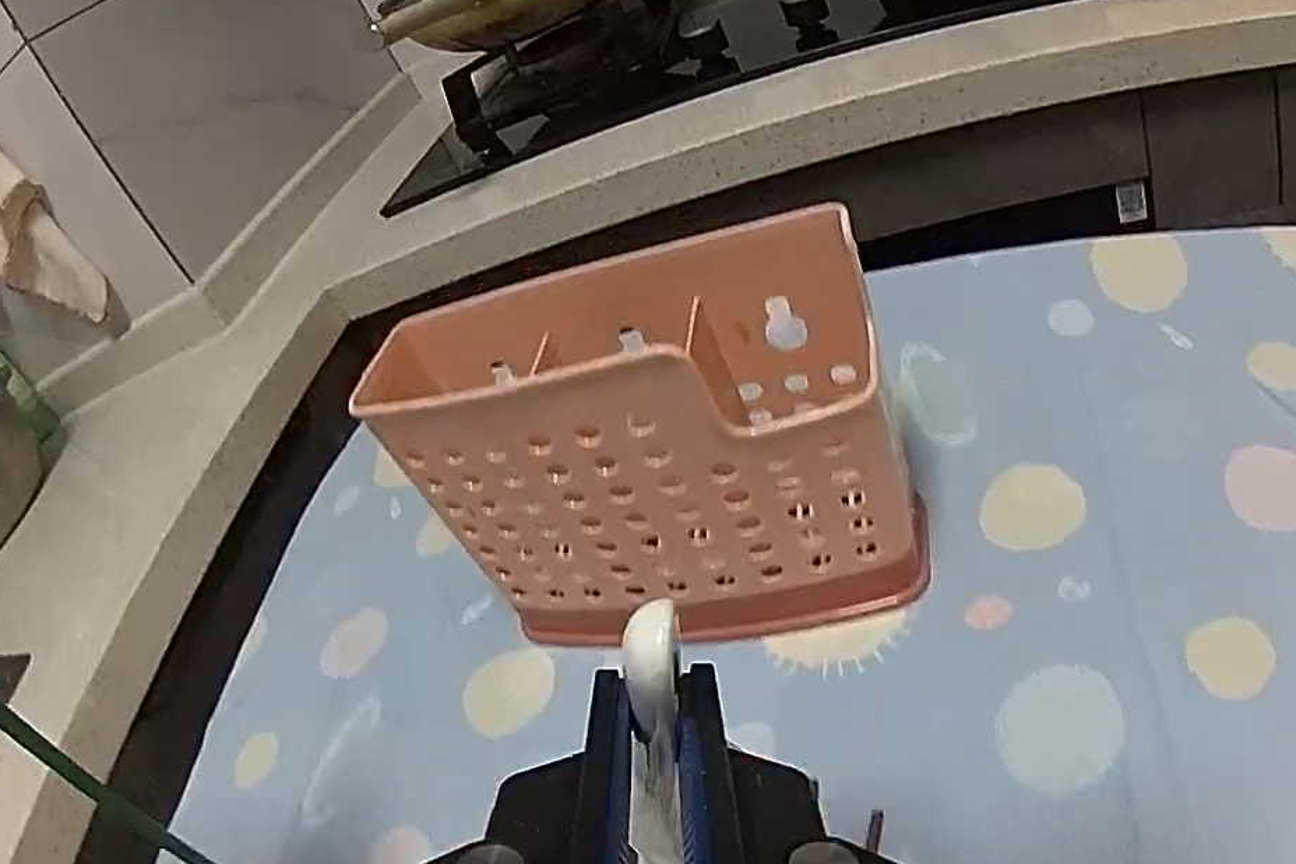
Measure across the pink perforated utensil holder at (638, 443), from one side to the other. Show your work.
Physical size ≈ 15.6 cm
Edge pixels: (587, 264), (685, 639)
Apparent size = sqrt((685 - 587)^2 + (639 - 264)^2) = 388 px
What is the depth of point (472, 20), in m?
0.71
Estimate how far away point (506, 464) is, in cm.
30.4
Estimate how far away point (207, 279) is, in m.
0.73
